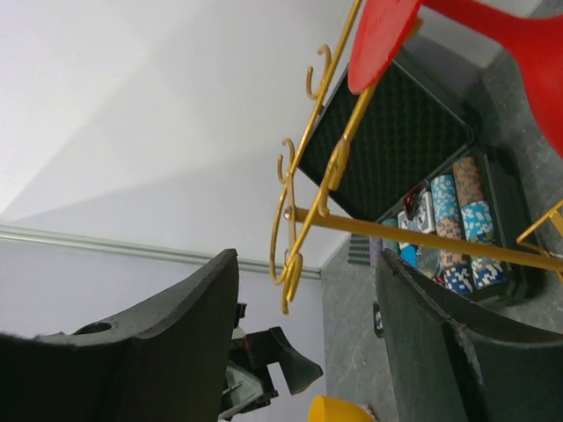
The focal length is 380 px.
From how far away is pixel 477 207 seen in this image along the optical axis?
0.455 meters

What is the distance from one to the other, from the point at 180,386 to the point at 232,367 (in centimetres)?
42.5

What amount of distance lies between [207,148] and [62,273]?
57.2 cm

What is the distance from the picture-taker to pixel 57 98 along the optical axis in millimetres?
711

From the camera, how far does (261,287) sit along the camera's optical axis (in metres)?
1.177

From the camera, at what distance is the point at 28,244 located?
1.060 m

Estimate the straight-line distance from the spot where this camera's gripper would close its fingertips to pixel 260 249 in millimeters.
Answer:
982

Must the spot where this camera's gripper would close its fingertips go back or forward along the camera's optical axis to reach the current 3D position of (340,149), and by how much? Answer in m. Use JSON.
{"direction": "forward", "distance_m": 0.025}

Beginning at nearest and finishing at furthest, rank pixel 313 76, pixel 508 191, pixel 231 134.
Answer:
pixel 508 191 < pixel 313 76 < pixel 231 134

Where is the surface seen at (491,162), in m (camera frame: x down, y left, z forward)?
(-0.063, -0.271, 0.468)

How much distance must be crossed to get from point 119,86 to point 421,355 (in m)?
0.720

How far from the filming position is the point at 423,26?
56.0cm

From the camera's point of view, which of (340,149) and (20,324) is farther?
(20,324)

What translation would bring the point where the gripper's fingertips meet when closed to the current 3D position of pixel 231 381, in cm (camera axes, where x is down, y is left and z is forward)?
(19.3, 7.1, 32.4)

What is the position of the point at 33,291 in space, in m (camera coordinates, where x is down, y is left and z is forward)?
(0.204, 0.624, 1.008)

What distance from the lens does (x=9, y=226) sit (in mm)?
1052

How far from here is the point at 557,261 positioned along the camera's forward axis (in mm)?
304

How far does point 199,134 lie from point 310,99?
234 millimetres

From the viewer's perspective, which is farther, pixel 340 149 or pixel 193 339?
pixel 340 149

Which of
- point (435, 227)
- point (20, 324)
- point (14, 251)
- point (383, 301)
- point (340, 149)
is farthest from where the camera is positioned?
point (14, 251)

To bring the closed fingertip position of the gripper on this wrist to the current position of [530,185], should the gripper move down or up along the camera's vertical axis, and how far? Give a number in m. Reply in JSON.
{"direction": "up", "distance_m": 0.050}

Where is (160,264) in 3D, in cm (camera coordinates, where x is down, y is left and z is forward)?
(15.4, 34.6, 112.7)

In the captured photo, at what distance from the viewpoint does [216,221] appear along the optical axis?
101.7 centimetres

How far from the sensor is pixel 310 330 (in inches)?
44.86

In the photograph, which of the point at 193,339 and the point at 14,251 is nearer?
the point at 193,339

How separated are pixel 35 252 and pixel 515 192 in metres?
1.125

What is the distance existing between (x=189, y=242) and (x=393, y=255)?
1019 millimetres
